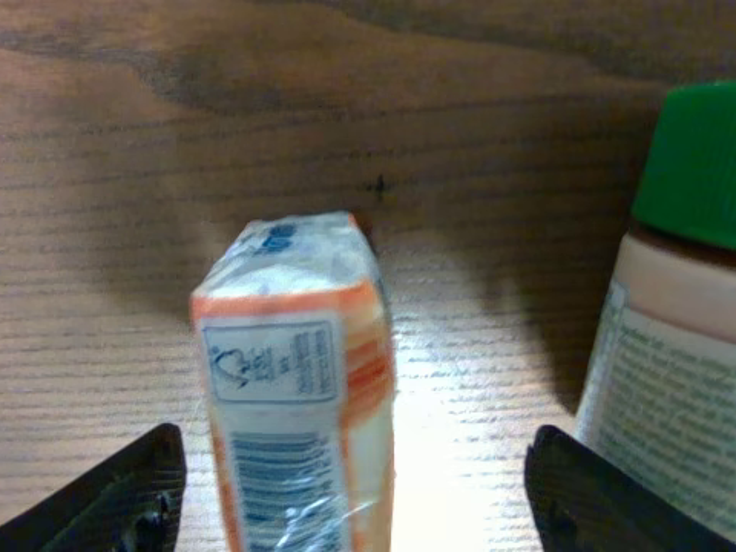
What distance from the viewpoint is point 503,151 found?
0.353 ft

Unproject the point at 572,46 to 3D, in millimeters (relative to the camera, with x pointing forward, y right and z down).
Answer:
(102, 42, -47)

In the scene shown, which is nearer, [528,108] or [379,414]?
[379,414]

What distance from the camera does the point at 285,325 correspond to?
67 mm

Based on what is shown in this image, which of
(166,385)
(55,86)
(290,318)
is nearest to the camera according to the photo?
(290,318)

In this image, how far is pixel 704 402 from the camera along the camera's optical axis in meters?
0.071

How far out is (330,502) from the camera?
7.6cm

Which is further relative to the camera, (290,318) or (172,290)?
(172,290)

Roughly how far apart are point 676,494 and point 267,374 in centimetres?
6.3

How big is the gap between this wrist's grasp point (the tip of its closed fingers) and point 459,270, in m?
0.047

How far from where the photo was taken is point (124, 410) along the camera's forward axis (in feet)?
0.399

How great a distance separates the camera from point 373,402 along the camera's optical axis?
75mm

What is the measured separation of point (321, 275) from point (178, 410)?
0.074 metres

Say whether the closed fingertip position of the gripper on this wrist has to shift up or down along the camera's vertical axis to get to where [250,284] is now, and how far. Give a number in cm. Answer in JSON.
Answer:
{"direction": "up", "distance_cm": 3.3}

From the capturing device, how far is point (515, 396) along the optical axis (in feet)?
0.412

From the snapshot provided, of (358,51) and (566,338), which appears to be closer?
(358,51)

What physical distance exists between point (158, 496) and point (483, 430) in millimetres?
78

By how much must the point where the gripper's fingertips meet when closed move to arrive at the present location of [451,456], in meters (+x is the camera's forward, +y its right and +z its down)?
(0.035, 0.026, 0.013)

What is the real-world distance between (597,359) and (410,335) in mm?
41

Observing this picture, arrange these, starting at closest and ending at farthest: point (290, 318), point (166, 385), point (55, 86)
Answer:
point (290, 318), point (55, 86), point (166, 385)

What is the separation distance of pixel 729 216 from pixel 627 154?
0.046 metres

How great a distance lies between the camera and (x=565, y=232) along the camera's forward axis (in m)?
0.114

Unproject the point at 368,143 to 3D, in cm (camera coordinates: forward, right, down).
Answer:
(10.6, 0.0, -2.8)

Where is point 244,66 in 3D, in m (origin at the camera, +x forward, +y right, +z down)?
(0.100, -0.025, -0.042)

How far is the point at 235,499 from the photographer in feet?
0.250

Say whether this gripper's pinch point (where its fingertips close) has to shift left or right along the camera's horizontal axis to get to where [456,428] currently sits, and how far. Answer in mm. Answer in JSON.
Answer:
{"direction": "right", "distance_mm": 26}

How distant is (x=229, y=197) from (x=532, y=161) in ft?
0.217
